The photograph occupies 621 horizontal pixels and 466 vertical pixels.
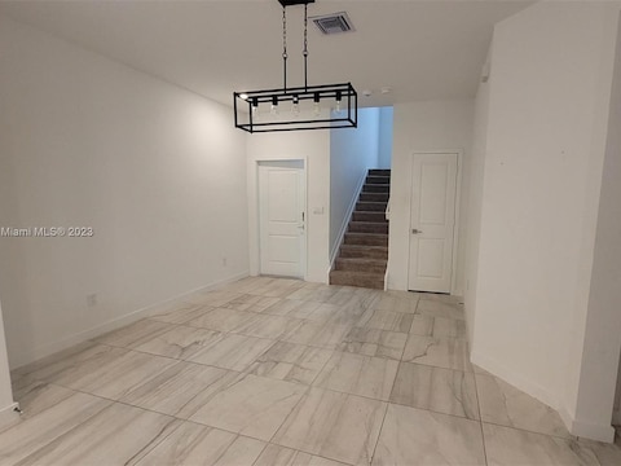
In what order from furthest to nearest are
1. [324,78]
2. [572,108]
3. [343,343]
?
[324,78] → [343,343] → [572,108]

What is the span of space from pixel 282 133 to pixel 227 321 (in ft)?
10.2

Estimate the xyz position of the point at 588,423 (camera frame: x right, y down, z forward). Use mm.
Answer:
(1686, 1157, 1791)

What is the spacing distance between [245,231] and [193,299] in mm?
1524

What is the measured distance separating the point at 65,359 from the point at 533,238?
3971mm

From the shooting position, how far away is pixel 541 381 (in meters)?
2.17

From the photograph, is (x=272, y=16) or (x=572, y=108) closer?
(x=572, y=108)

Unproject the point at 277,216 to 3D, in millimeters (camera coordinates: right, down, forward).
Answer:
(-538, -283, 5714)

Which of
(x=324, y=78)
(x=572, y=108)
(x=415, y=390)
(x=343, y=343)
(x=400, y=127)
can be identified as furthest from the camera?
(x=400, y=127)

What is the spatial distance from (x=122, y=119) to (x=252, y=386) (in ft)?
9.92

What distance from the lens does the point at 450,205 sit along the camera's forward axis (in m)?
4.57

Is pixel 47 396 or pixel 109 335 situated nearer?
pixel 47 396

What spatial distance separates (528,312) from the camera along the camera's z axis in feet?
7.37

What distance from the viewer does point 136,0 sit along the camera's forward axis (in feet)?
7.98

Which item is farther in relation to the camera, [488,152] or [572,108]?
[488,152]

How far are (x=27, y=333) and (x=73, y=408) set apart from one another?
102 centimetres

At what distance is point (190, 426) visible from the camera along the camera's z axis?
2122 mm

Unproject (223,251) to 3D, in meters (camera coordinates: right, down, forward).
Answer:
(-1.34, 0.29, 5.23)

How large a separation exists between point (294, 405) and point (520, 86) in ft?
9.32

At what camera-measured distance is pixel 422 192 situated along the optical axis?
4.72m

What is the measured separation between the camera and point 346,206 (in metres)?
6.08

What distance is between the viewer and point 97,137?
134 inches

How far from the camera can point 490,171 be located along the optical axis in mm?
2524
